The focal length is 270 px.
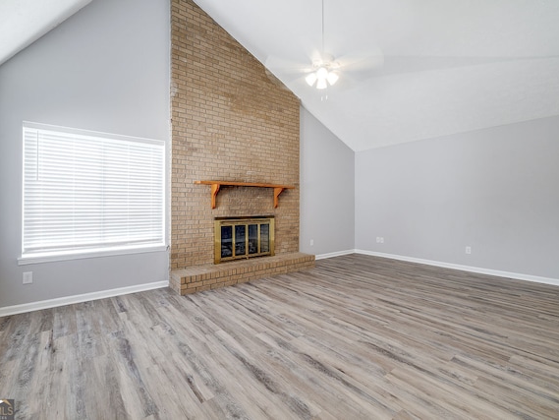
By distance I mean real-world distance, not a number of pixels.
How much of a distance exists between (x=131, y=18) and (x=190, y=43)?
78cm

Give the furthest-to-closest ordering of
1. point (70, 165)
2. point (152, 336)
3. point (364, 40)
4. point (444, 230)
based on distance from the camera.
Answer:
point (444, 230)
point (364, 40)
point (70, 165)
point (152, 336)

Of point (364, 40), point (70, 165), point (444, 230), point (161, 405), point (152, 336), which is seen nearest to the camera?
point (161, 405)

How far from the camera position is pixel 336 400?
5.19 feet

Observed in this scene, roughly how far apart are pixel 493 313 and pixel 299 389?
251cm

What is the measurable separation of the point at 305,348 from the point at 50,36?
412cm

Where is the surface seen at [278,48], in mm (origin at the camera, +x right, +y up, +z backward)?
(-26, 2596, -4322)

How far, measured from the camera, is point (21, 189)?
2710mm

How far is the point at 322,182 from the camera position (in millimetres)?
5833

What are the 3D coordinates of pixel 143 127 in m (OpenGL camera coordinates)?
(-1.82, 1.10, -3.49)

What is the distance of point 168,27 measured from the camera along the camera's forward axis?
3.70 meters

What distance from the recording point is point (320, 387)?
1.70 m

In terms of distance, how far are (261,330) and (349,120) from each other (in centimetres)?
447

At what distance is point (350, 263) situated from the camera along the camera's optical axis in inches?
211

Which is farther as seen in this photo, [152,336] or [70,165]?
[70,165]

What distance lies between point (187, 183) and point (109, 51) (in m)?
1.85

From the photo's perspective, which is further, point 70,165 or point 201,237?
point 201,237

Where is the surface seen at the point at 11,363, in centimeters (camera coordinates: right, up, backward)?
(-194, -111, -183)

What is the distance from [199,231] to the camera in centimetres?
397

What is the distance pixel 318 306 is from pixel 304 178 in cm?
299

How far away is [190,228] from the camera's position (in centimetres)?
387

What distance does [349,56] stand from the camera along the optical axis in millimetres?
2904

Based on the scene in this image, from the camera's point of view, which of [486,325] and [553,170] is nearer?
[486,325]
